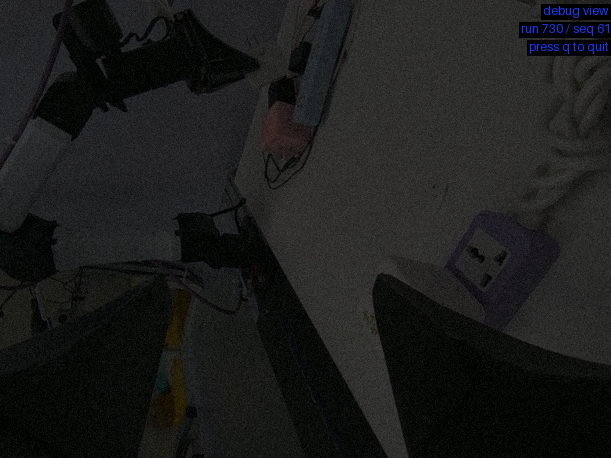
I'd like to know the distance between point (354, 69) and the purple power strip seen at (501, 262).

35.4 cm

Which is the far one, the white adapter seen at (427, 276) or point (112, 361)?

The white adapter seen at (427, 276)

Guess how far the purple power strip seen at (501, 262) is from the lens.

28.0 cm

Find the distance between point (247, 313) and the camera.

74.6 cm

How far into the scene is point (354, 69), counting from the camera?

54.0 cm

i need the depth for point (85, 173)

86.1 cm

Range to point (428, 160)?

39.8 cm

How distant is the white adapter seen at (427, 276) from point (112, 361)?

22.8 cm

